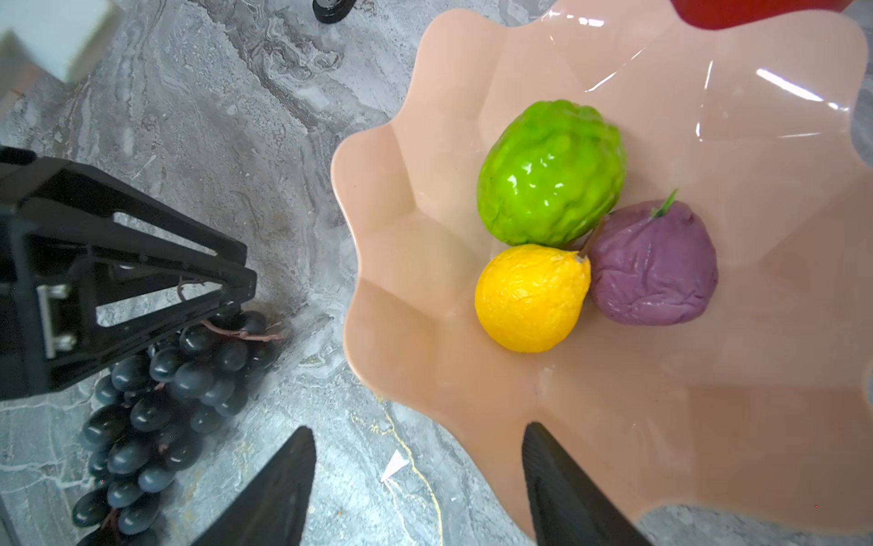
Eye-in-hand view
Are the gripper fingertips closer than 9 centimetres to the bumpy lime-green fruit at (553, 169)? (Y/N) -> N
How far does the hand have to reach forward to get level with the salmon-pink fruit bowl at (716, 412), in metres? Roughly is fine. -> 0.03 metres
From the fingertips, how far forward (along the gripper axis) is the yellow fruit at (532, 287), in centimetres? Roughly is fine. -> 6 centimetres
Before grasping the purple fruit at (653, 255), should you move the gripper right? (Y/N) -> Y
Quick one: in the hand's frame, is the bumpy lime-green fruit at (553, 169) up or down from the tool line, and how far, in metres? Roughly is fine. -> 0.06 metres up
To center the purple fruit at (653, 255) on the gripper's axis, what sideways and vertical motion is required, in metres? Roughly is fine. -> 0.10 metres right and 0.03 metres up
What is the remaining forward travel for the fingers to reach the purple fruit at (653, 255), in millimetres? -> 57 millimetres
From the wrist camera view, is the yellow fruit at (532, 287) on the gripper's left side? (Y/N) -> N
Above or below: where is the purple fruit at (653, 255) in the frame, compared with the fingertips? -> above
